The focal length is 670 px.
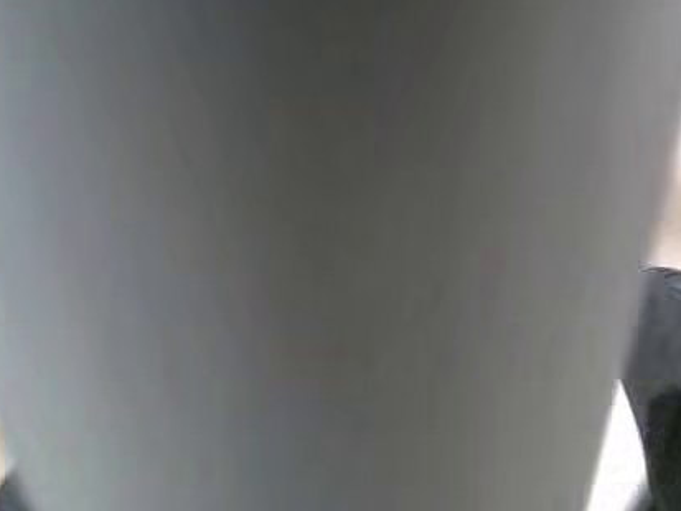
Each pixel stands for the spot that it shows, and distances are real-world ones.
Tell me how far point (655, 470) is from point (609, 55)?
0.053m

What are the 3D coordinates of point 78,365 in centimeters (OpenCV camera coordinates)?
(-2.1, 0.9, 5.4)

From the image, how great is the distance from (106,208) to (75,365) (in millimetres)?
14

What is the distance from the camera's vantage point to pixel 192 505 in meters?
0.058

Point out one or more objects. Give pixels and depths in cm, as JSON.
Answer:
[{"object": "leg", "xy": [294, 216], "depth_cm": 4.6}]

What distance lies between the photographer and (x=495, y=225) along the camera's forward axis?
0.048m

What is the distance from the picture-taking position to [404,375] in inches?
2.06

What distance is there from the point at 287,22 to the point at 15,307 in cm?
3.1

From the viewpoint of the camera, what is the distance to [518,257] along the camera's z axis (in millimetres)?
51

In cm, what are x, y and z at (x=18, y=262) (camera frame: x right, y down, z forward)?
(-2.4, 0.1, 5.1)

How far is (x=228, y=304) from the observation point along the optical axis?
4.9 cm

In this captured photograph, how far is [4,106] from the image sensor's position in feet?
0.150

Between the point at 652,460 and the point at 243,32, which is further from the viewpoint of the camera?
the point at 652,460

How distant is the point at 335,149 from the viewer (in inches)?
1.75

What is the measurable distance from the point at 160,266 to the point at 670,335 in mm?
58

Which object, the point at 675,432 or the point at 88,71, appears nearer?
the point at 88,71

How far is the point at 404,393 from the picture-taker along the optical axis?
0.053m
